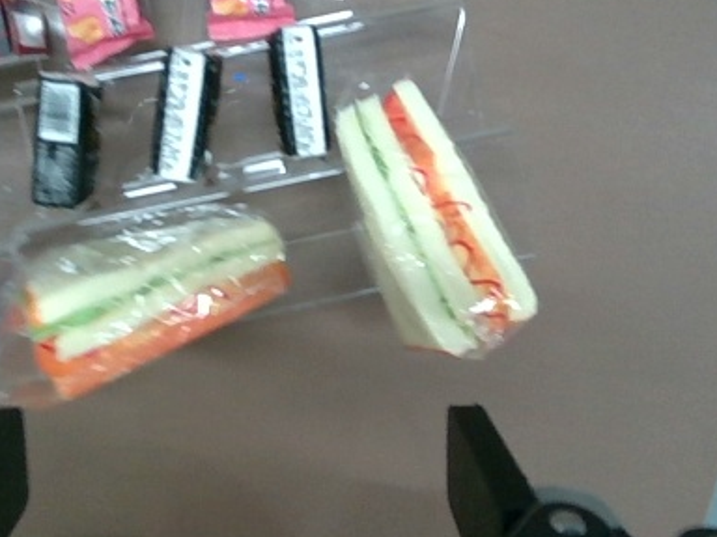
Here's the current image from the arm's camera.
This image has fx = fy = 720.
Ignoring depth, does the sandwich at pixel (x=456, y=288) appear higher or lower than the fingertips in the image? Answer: In the image, the sandwich at pixel (x=456, y=288) appears higher than the fingertips.
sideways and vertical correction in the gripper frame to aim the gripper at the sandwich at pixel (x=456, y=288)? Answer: It's 0.082 m to the right and 0.020 m down.
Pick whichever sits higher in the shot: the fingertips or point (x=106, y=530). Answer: In the shot, the fingertips appear higher than point (x=106, y=530).
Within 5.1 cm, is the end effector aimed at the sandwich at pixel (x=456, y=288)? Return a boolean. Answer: false
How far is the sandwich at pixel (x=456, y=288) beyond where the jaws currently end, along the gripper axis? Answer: Estimated 0.159 m.
